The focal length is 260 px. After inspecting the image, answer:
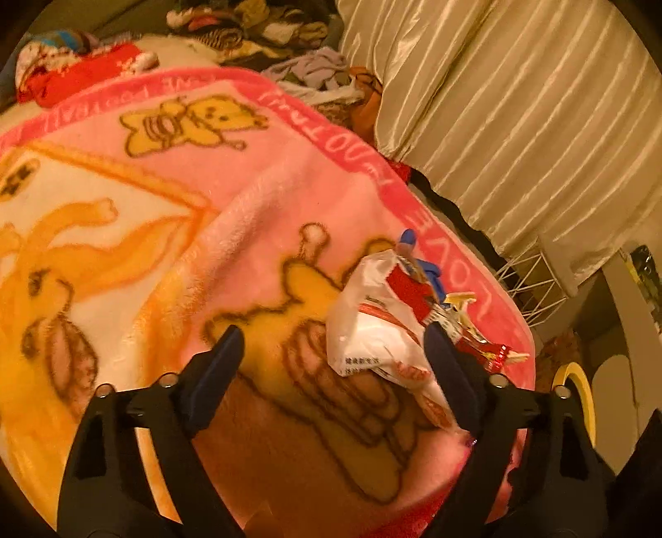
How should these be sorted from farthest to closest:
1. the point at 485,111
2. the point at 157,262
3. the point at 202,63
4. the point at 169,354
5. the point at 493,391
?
the point at 485,111
the point at 202,63
the point at 157,262
the point at 169,354
the point at 493,391

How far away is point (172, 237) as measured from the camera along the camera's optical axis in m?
0.165

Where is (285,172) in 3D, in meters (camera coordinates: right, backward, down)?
(-0.045, -0.238, -0.090)

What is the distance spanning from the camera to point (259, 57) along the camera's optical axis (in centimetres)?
102.6

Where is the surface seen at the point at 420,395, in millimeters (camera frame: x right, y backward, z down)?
(60, -148, 89)

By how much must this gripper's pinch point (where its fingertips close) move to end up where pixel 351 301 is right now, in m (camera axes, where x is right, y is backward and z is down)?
(0.012, -0.015, -0.013)

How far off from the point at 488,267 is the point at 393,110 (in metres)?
1.026

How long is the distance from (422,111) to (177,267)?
134.9 centimetres

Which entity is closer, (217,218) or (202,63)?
(217,218)

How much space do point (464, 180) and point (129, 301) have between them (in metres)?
1.428

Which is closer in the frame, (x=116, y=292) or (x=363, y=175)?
(x=116, y=292)

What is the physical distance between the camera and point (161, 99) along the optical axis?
0.293 m

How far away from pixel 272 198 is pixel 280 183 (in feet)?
0.076

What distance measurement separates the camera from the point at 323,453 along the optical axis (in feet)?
0.386

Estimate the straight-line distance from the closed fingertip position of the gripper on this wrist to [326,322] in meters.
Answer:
0.048

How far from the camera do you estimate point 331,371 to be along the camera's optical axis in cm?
15.6

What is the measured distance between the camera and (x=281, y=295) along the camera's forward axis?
17.6 cm

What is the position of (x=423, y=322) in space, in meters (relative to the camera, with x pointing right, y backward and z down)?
(0.056, -0.144, 0.035)

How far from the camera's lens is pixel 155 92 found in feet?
0.996

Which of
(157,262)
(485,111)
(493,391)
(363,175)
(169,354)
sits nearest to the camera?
(493,391)

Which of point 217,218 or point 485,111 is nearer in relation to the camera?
point 217,218

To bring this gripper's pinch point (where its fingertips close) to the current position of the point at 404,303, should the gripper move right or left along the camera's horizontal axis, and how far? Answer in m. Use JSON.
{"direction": "right", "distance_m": 0.044}

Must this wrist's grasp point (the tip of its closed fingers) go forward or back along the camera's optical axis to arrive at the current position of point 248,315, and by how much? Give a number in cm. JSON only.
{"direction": "forward", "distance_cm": 2.4}

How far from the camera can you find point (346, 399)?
0.149 metres

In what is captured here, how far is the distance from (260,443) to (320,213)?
0.629ft

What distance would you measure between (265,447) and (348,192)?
233 mm

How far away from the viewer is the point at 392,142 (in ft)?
3.975
